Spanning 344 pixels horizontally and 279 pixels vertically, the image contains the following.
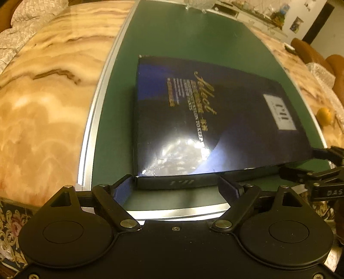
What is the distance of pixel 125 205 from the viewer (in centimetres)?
15.9

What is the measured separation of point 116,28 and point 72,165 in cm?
38.8

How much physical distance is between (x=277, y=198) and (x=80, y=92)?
0.29 meters

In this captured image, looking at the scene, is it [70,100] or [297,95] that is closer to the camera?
[70,100]

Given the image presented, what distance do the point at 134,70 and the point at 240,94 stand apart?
0.18 meters

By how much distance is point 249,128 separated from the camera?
6.85 inches

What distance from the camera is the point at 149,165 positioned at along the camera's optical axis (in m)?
0.13

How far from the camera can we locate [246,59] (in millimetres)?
389

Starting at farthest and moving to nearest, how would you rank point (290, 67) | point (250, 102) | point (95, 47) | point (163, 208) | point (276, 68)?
point (290, 67)
point (276, 68)
point (95, 47)
point (250, 102)
point (163, 208)

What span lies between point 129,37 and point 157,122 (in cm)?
28.9

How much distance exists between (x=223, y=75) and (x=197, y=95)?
0.219ft

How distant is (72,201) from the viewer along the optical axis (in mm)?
69

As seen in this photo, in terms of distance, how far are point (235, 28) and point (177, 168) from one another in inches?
27.15

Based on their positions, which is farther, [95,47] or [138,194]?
[95,47]

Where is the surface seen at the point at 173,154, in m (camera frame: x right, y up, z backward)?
(-0.002, -0.014, -0.138)

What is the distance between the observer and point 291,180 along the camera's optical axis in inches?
6.03

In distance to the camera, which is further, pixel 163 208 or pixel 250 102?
pixel 250 102

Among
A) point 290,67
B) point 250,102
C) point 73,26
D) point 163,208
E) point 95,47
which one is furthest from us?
point 290,67

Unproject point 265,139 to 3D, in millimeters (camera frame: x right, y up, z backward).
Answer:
(108, -2, -173)

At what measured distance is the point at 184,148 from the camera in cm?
14.2

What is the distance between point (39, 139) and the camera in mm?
172

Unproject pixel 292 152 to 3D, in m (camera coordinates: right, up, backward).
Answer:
(0.158, -0.019, -0.176)

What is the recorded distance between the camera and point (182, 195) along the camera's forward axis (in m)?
0.18
